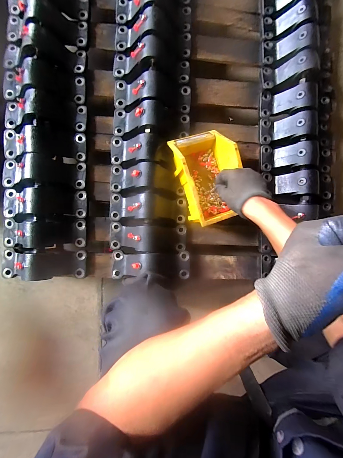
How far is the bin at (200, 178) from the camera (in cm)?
57.0
